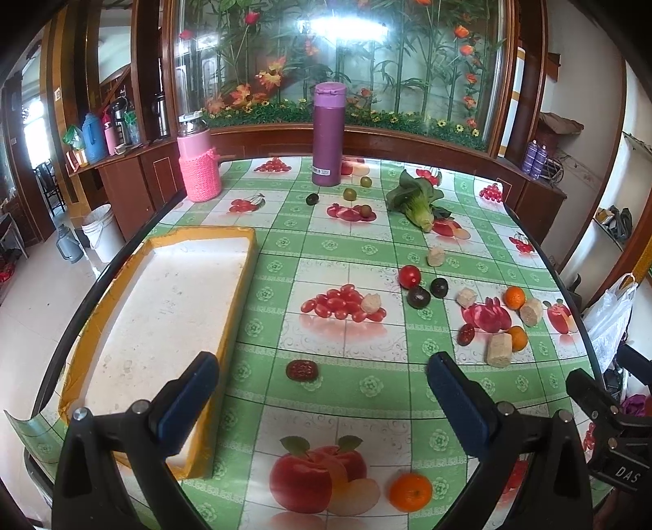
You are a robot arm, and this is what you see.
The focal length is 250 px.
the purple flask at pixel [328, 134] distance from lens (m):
0.427
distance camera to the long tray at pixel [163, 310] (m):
0.266
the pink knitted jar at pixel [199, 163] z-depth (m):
0.394
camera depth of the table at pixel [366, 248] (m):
0.361
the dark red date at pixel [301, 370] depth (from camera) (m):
0.215
